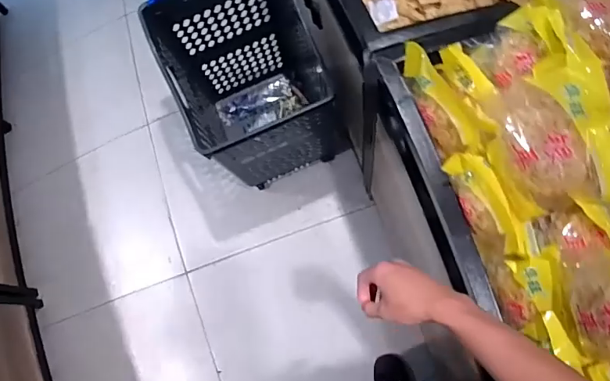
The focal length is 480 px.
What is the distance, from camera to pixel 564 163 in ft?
1.803

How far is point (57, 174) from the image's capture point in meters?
1.817

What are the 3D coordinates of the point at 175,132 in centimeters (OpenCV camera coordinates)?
(-49.5, -23.0, 180.4)

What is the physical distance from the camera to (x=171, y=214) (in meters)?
1.671

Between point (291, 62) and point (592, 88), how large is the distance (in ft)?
3.925

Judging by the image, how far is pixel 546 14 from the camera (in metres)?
0.623

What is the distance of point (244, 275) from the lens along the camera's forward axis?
61.40 inches

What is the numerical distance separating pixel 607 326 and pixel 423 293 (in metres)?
0.232

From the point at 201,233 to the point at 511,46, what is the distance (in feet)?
3.973

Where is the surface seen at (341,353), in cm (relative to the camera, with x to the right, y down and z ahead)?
(11.7, 51.8, 147.6)

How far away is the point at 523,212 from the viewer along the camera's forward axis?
64.6 centimetres

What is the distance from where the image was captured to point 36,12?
2.227m

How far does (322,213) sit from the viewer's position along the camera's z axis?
160.6cm

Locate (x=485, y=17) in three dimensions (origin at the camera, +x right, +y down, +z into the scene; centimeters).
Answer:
(31.7, -32.1, 78.4)

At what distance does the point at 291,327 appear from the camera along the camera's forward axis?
1506 mm
